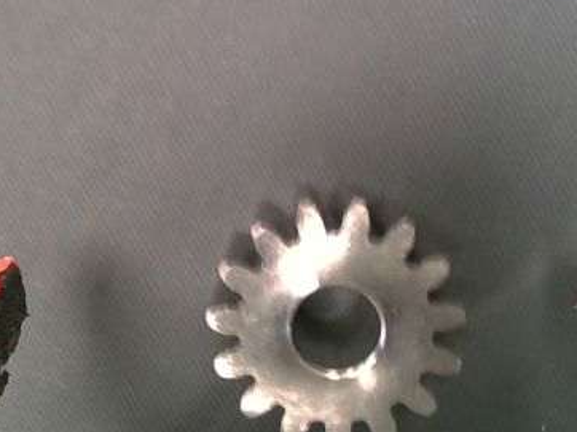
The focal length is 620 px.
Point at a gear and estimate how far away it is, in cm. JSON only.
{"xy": [310, 391], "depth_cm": 10.3}
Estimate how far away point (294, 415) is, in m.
0.104
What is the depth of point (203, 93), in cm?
12.2
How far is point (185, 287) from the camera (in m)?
0.124
